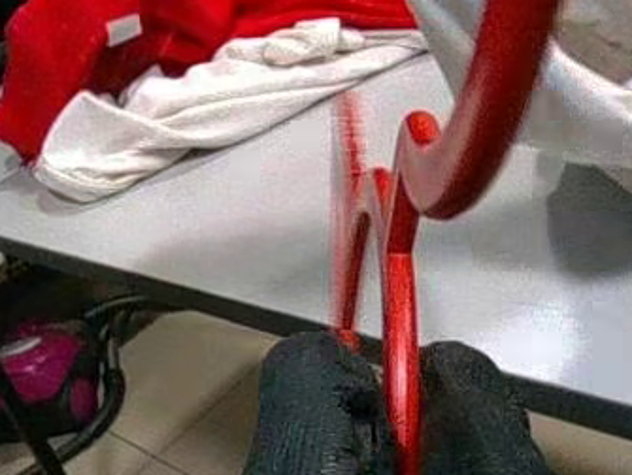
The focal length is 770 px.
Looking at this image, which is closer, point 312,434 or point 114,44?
point 312,434

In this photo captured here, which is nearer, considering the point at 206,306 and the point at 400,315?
the point at 400,315

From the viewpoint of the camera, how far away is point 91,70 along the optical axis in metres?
0.590

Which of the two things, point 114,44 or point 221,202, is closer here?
point 221,202

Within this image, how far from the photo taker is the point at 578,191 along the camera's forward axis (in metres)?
0.359

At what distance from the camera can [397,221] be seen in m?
0.091

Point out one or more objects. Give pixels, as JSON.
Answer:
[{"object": "red wire hanger", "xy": [500, 36]}]

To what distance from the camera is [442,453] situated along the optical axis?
2.71 inches

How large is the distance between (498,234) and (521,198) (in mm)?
34

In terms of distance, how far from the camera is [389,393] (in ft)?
0.249

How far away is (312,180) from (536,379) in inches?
9.44

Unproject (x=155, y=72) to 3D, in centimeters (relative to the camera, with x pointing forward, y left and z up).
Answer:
(62.1, 12.9, 13.1)

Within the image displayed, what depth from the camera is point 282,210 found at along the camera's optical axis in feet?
1.445

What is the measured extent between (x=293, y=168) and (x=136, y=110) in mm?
151

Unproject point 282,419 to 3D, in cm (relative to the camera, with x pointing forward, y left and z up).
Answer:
(7.1, 0.3, -1.7)

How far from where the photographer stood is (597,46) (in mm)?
285

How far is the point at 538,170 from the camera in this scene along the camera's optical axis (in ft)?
1.279

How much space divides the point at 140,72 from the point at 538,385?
46.7 cm
